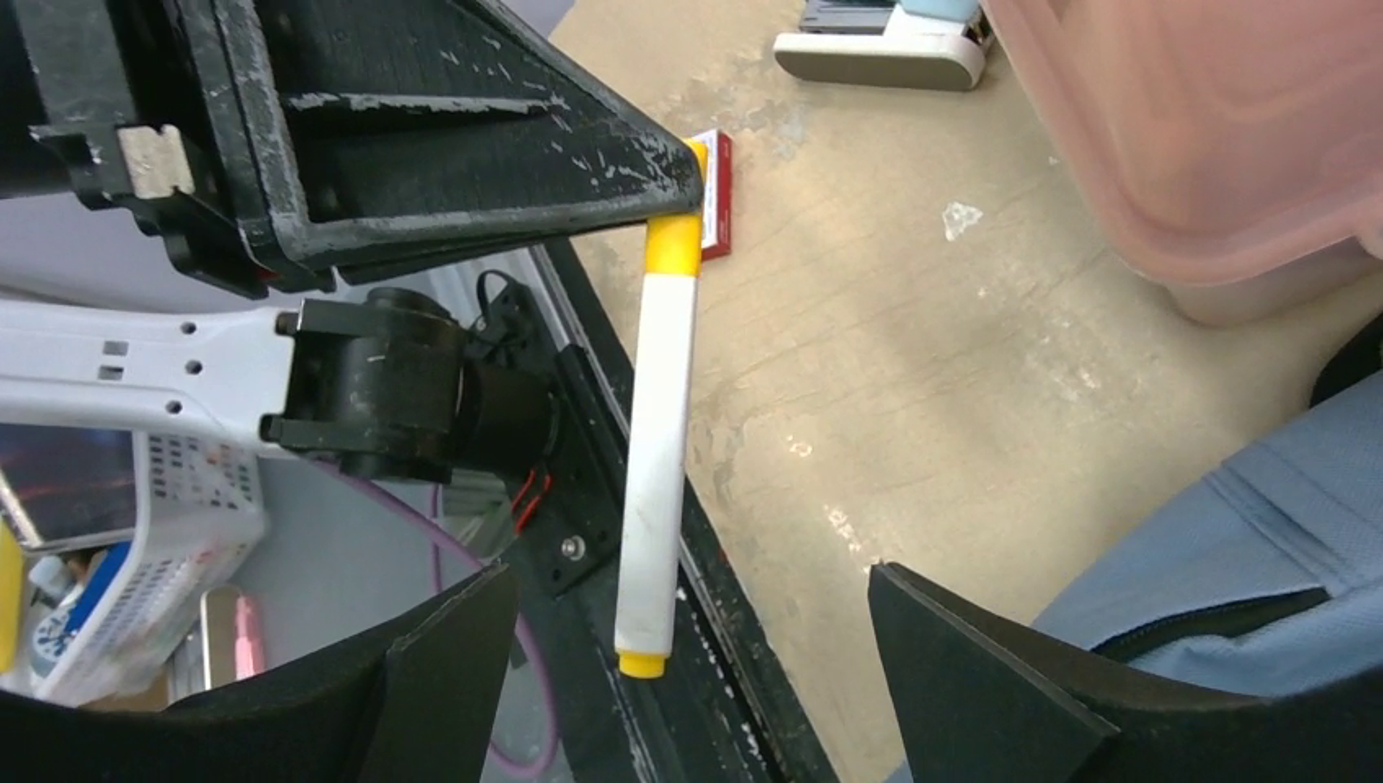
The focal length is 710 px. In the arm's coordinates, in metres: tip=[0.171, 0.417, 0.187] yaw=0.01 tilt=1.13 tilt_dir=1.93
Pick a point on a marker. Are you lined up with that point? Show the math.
Marker: pixel (658, 473)
Spot straight below the gripper: (950, 586)
Error right in the image ≈ -0.010 m
Error up in the image ≈ 0.022 m
Image right, in the arm's axes = (cos(yaw), sin(yaw)) = (cos(0.01), sin(0.01)) = (1.000, 0.010)
Image up, in the arm's axes = (-sin(yaw), cos(yaw)) = (-0.010, 1.000)
Move = error right * image right + error up * image up = -0.010 * (1.000, 0.010) + 0.022 * (-0.010, 1.000) = (-0.010, 0.022) m
Target = tip + move = (0.171, 0.417) + (-0.010, 0.022) = (0.161, 0.439) m
Length of the move = sqrt((-0.010)^2 + 0.022^2) = 0.024 m
Lined up (within 0.02 m)? 0.024 >= 0.02, so no
